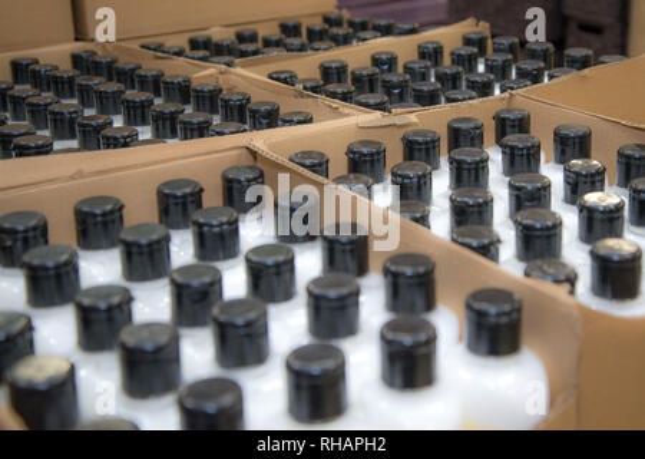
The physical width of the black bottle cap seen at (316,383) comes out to 1.0 inches.
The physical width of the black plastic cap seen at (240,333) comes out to 1.0 inches.
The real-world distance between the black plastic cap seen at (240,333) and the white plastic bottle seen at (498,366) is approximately 4.7 inches.
